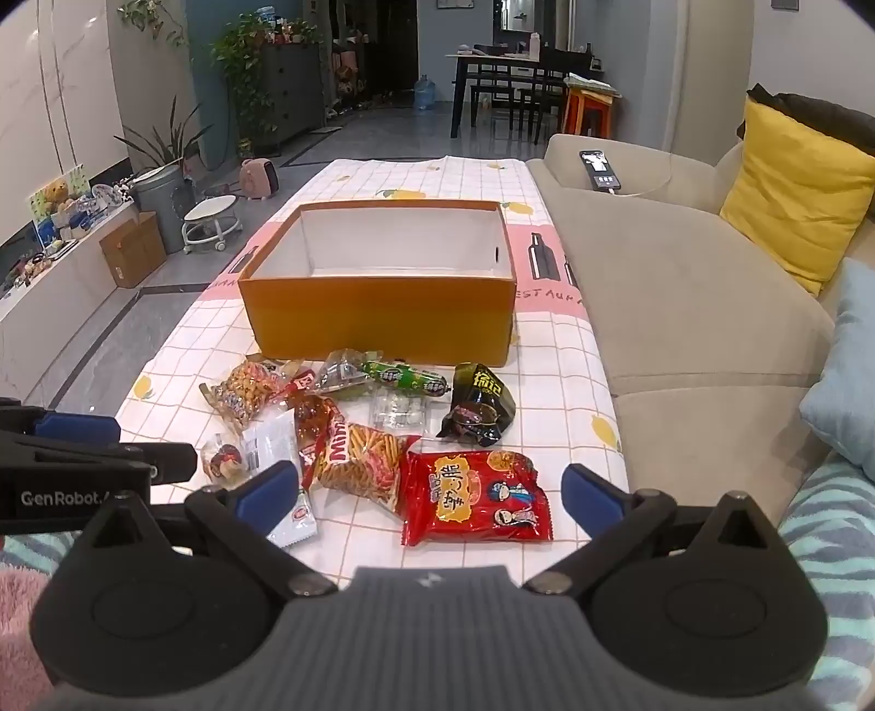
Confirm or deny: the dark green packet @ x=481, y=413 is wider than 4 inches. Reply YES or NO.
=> NO
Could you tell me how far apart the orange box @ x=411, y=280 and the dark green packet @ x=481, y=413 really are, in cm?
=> 14.3
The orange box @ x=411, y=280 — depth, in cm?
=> 38.9
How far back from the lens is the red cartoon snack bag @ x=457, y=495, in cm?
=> 32.4
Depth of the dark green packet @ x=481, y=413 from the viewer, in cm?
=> 37.9
